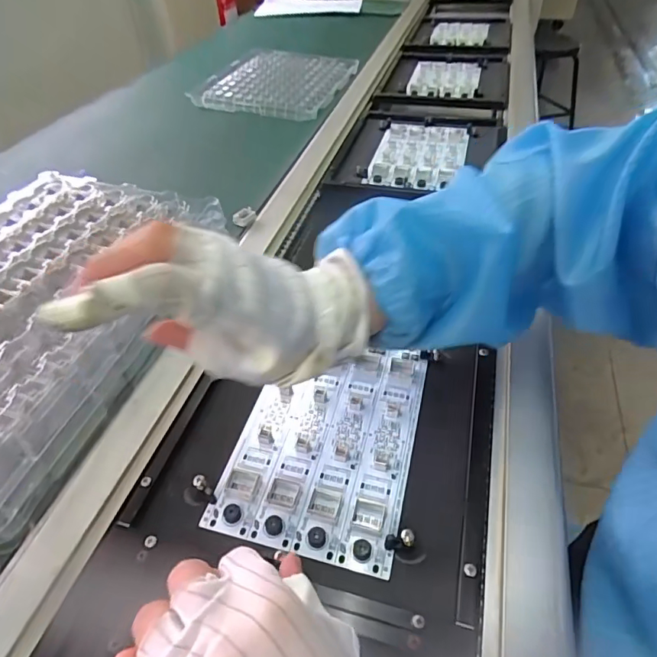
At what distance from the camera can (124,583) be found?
0.292 m

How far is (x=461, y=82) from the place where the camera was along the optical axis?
942 millimetres

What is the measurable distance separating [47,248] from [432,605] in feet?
1.391

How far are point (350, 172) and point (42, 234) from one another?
1.299ft

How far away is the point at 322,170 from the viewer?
2.171 ft

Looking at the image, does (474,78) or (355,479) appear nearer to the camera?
(355,479)

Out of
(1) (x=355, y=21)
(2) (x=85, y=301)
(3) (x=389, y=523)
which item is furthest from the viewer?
(1) (x=355, y=21)

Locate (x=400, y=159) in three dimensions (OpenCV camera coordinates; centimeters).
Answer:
(10.7, -25.0, 69.5)

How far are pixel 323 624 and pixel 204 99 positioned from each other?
0.860 metres

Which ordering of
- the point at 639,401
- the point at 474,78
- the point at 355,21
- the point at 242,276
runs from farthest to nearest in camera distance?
the point at 355,21, the point at 639,401, the point at 474,78, the point at 242,276

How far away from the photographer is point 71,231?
17.62 inches

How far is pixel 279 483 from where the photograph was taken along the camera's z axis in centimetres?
33.8

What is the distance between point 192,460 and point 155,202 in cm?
27.3

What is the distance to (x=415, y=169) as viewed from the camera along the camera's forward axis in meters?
0.666

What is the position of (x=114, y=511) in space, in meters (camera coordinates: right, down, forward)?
(-0.146, 0.125, 0.322)

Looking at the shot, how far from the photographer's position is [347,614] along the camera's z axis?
271 millimetres

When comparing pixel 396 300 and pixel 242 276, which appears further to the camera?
pixel 396 300

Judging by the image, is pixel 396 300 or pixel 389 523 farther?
pixel 389 523

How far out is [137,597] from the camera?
0.286 m

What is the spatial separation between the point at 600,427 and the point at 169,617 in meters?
1.278

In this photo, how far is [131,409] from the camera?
37.7 cm

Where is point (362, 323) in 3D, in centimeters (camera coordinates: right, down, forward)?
(2.0, -0.3, 28.3)

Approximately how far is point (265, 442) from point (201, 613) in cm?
16.1
